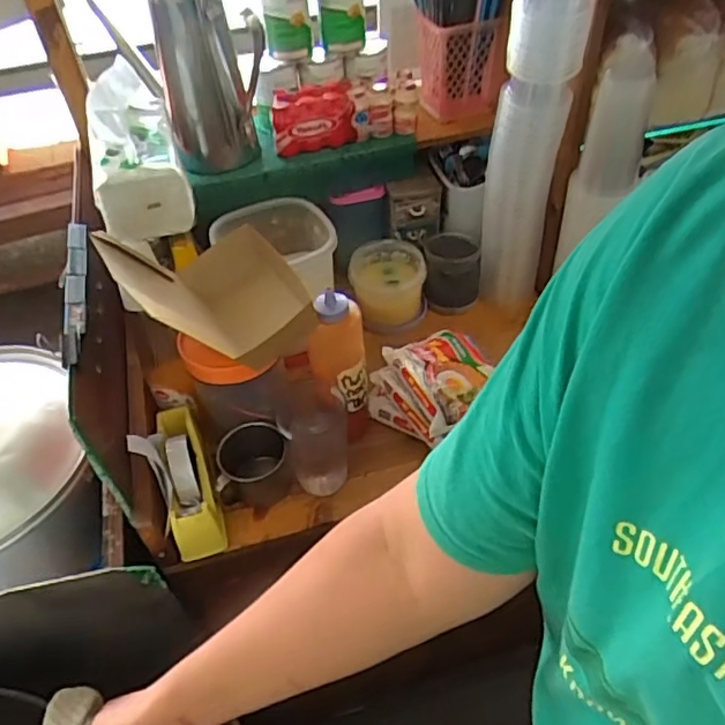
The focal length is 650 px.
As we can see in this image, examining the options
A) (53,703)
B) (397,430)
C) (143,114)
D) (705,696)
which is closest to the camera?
(705,696)

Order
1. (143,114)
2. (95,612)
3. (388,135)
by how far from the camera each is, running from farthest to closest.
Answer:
(388,135)
(143,114)
(95,612)

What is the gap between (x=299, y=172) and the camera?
989mm

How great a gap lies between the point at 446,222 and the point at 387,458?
1.341 feet

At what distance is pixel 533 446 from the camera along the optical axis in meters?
0.33

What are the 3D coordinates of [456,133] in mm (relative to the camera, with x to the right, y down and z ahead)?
(150, -366, 1041)

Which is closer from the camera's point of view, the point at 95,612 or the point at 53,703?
the point at 53,703

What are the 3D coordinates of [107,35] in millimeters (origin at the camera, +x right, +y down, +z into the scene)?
(-404, -520, 1036)

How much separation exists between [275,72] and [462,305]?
455 mm

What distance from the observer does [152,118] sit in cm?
80.4

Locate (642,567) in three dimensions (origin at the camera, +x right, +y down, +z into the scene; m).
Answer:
(0.126, 0.092, 0.293)

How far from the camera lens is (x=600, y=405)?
0.29 meters

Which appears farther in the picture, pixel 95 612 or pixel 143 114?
pixel 143 114

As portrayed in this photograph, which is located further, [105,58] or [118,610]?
[105,58]

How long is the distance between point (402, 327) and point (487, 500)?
0.68m

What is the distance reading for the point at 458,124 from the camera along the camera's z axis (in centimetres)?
103.4

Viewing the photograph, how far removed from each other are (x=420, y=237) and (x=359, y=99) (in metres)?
0.23

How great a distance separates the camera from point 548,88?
0.79m

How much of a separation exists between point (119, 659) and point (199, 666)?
0.810ft

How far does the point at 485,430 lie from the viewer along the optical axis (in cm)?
36.2

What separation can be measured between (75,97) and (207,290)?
1.370 ft

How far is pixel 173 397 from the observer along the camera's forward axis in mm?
843

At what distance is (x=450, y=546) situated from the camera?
1.306 ft
